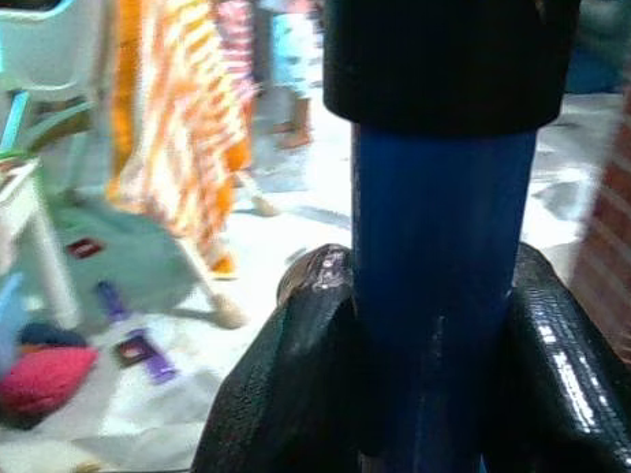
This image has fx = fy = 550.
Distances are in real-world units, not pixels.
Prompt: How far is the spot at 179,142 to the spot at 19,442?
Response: 639 millimeters

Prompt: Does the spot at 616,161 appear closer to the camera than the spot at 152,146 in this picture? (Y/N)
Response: Y

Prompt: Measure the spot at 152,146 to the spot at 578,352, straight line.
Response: 1160 millimeters

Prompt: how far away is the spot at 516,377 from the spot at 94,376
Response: 1237 millimeters

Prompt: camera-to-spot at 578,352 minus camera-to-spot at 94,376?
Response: -1114 millimeters

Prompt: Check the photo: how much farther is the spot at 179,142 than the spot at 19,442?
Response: 161 millimeters

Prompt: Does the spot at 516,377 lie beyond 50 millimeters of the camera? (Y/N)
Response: Y

